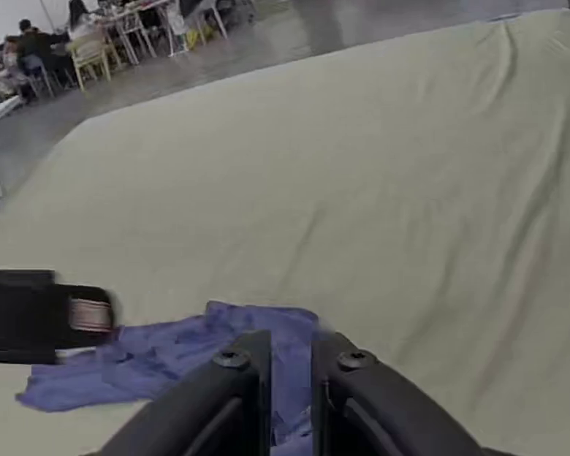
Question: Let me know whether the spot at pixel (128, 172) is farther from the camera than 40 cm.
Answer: yes

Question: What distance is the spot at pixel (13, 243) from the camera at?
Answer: I'd say 0.936 m.

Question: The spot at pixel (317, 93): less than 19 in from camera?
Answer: no

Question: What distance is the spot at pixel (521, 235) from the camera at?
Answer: Estimated at 0.483 m.

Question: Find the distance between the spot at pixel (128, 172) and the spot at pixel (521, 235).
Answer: They're about 0.915 m apart.

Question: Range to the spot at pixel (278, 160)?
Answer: Its depth is about 0.838 m.

